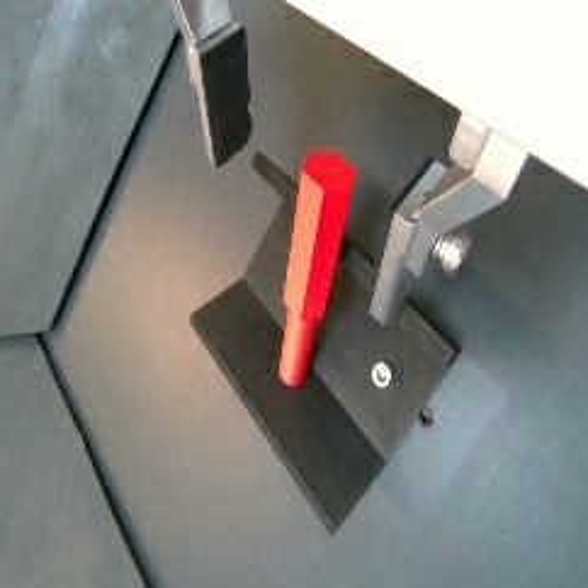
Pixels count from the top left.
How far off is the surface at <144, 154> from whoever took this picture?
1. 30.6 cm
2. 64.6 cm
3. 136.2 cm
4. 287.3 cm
1
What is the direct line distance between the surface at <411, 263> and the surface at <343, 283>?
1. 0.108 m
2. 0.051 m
1
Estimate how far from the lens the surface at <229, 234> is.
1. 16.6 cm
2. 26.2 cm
2
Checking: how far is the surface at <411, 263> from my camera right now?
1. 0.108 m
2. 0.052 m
1
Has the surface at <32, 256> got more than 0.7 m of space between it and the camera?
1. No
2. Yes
1
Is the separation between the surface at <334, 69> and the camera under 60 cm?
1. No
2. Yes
2
